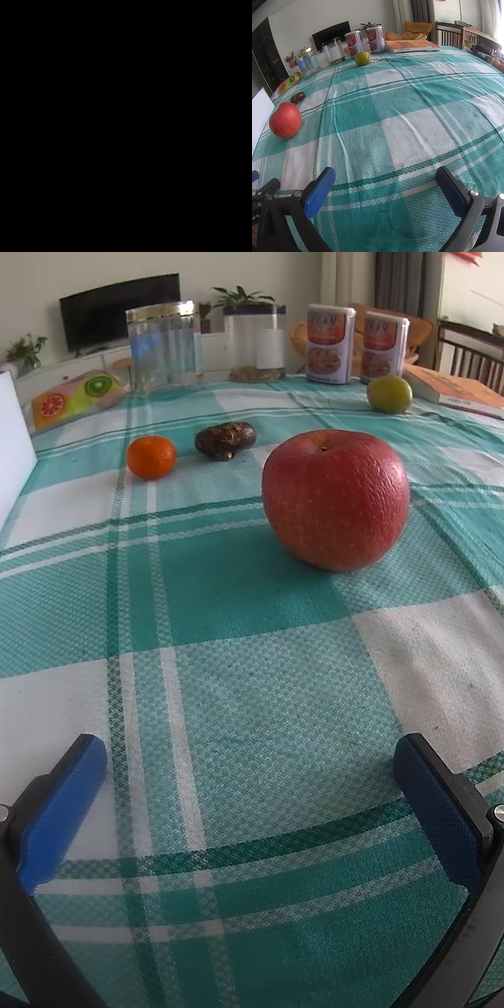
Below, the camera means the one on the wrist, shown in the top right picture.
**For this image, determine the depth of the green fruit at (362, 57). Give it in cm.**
Approx. 31.8cm.

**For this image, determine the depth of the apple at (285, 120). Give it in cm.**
Approx. 15.3cm.

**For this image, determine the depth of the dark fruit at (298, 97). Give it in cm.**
Approx. 25.8cm.

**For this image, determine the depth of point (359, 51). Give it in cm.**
Approx. 40.9cm.

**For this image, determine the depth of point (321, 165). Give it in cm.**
Approx. 13.1cm.

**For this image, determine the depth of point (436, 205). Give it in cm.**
Approx. 8.0cm.

